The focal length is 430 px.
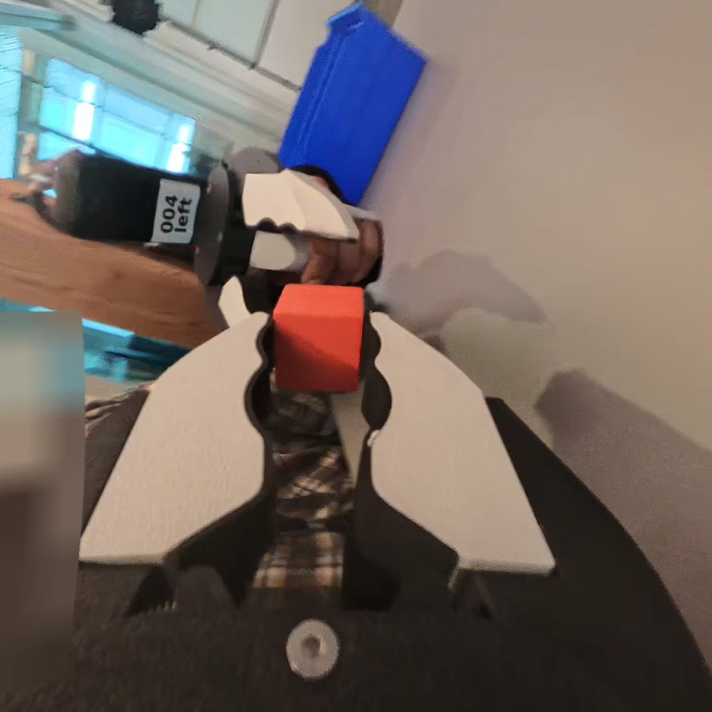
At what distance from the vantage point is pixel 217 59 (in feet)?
13.75

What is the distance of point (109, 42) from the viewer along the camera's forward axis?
375.7 centimetres

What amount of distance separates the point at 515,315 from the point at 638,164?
0.333ft

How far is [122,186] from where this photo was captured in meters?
0.23

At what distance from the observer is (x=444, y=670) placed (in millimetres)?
49

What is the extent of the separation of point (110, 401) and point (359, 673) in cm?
46.9

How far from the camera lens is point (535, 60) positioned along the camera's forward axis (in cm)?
34.6

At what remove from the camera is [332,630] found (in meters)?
0.05

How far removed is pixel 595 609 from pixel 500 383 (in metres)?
0.24

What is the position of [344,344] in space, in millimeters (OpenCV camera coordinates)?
(-4, -4, 123)

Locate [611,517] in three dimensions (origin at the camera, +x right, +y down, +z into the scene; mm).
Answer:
(40, 26, 74)

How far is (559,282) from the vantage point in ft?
0.88

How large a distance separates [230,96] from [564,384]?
500.1 centimetres

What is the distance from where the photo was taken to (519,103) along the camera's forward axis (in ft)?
1.15

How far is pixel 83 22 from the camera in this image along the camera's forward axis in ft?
11.93

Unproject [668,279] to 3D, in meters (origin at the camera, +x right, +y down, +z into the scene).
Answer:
(0.144, -0.036, 0.215)

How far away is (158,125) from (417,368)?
5.27 meters
